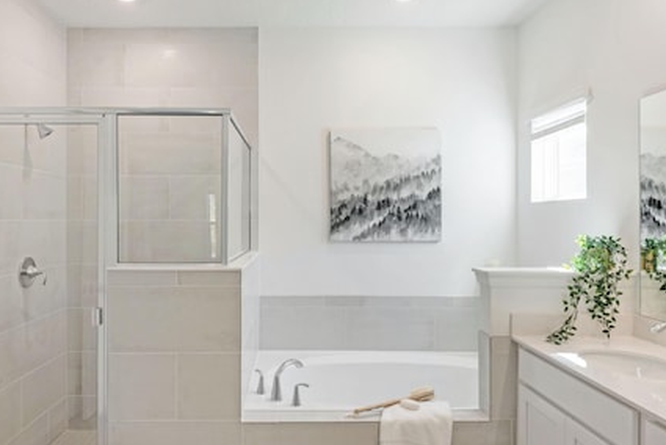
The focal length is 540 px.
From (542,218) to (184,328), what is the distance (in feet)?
7.04

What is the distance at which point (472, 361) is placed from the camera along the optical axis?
327cm

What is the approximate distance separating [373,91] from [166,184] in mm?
1679

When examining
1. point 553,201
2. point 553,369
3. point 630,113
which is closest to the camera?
point 553,369

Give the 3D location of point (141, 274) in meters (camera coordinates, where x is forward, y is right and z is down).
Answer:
(2.26, -0.82, 0.22)

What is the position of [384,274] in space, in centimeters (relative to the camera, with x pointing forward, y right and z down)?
(347, 33, 34)

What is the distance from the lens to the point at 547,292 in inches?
93.0

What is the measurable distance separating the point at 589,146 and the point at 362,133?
1.31 meters

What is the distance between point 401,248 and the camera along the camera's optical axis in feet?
11.4

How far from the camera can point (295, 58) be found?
11.4 ft

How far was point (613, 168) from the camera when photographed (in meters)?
2.55

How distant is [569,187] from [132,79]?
2757 mm

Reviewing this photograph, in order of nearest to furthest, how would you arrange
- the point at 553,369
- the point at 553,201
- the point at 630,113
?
the point at 553,369
the point at 630,113
the point at 553,201

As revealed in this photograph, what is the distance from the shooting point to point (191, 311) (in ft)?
7.43

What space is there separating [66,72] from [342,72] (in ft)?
5.91

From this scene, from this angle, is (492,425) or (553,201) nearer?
(492,425)

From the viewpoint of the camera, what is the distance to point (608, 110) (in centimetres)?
258

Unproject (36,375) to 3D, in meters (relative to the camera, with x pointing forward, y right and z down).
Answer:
(2.38, -1.36, 0.70)

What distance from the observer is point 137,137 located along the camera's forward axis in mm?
2306

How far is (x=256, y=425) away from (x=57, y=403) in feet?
3.05

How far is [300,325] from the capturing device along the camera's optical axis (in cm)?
344

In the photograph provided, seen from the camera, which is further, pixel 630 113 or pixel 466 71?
pixel 466 71

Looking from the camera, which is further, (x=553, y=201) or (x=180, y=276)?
(x=553, y=201)
